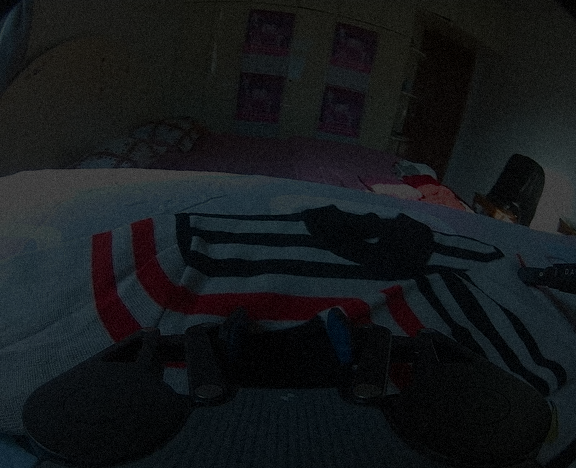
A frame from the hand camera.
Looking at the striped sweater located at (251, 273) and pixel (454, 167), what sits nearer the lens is the striped sweater located at (251, 273).
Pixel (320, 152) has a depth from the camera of 1.49 m.
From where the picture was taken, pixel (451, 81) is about 2.43 m away.
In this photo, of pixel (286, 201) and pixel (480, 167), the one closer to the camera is pixel (286, 201).
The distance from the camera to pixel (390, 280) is 0.21 m.
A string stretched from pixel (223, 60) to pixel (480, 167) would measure 3.11 m.
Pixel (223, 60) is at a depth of 1.84 m.
